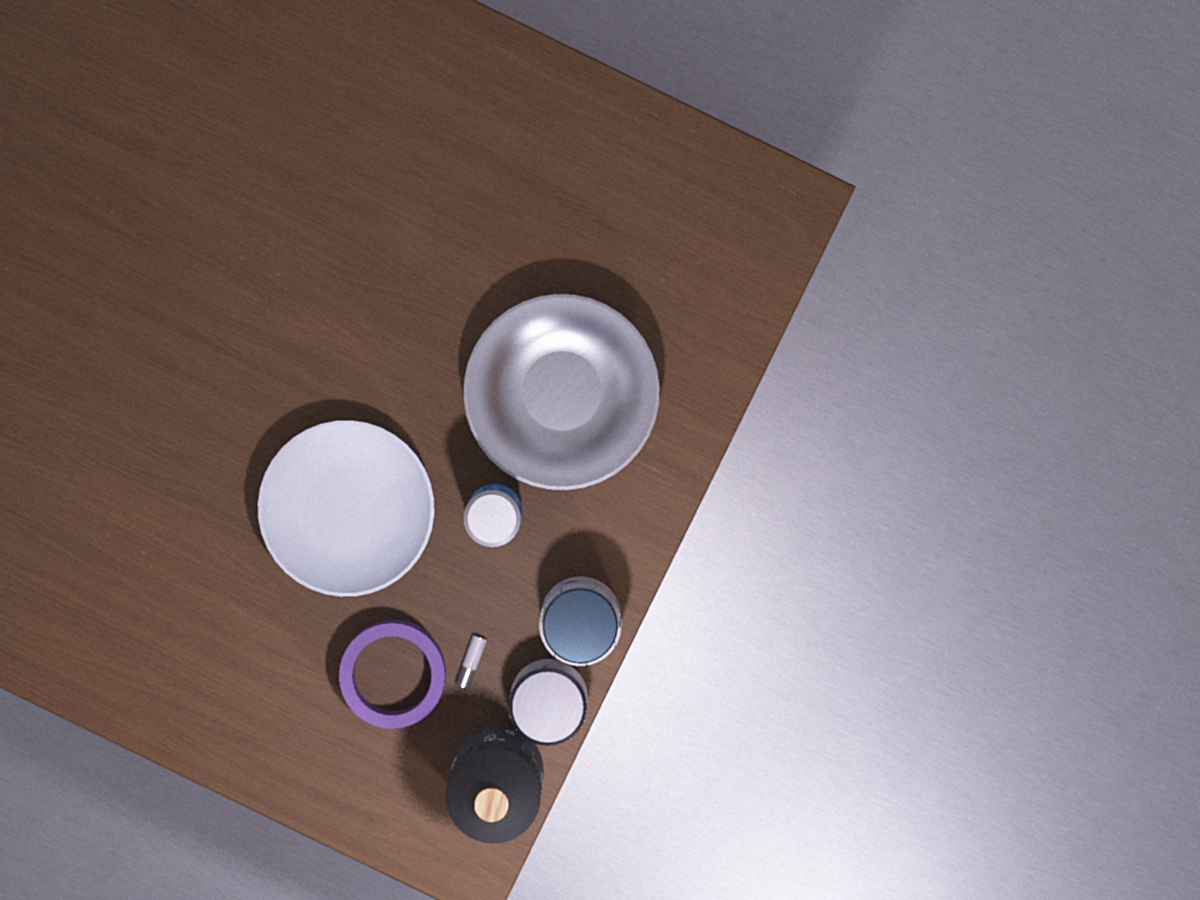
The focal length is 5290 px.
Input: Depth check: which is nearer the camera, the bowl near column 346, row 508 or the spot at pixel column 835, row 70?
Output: The bowl near column 346, row 508
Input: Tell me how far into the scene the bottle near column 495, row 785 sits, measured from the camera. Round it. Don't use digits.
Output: Sixteen feet
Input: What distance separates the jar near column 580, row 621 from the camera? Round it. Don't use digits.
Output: Sixteen feet
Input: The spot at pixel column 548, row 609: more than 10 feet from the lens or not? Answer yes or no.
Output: Yes
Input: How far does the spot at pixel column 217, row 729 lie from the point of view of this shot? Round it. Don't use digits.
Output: Seventeen feet
